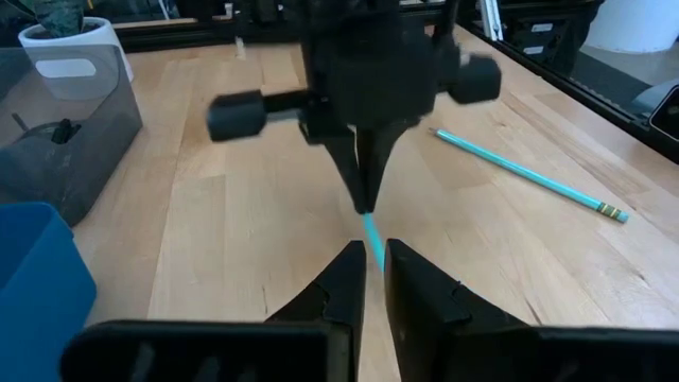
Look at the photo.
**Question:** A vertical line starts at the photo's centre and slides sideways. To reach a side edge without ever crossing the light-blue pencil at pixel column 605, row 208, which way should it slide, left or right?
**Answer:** Left

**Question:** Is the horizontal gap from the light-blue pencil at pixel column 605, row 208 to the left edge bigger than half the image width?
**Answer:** Yes

